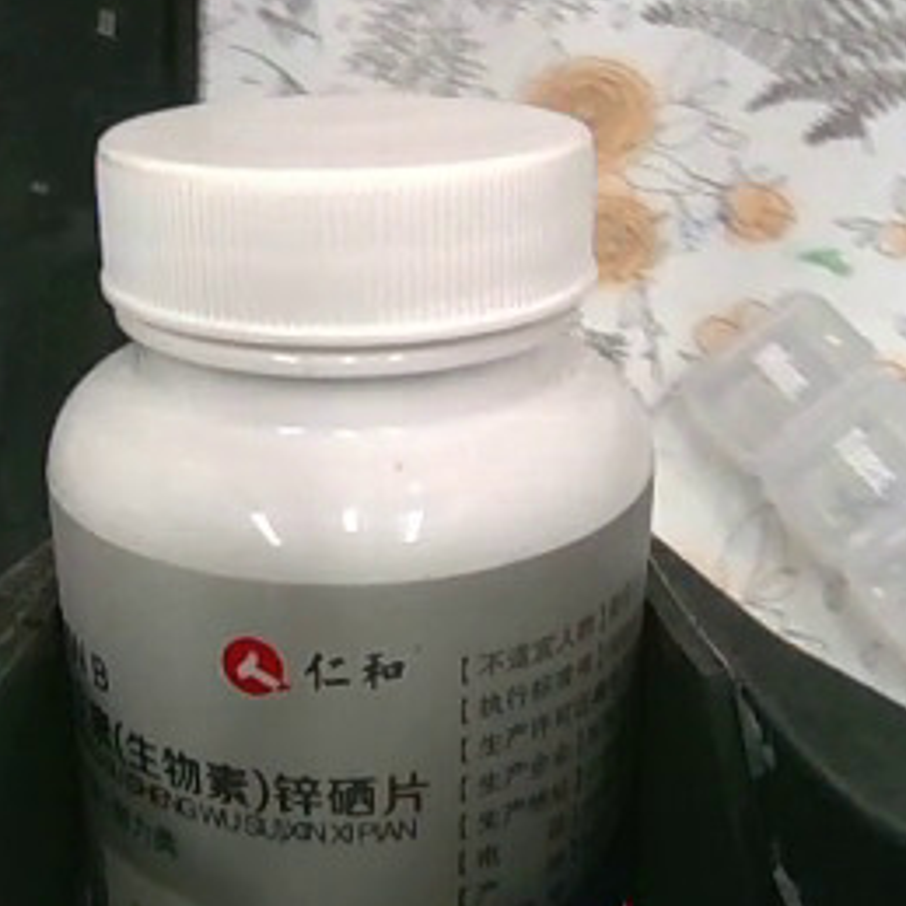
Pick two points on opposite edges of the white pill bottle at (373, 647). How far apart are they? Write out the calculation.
Physical size ~ 4.5 cm
Opposite edges: (71, 647), (634, 647)
Apparent size = 634 - 71 = 563 px
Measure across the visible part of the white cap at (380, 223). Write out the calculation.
Physical size ~ 3.6 cm
Opposite edges: (103, 223), (589, 223)
Apparent size = 589 - 103 = 486 px
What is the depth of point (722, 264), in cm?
35.8
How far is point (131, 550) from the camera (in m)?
0.099
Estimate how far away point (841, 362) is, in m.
0.314
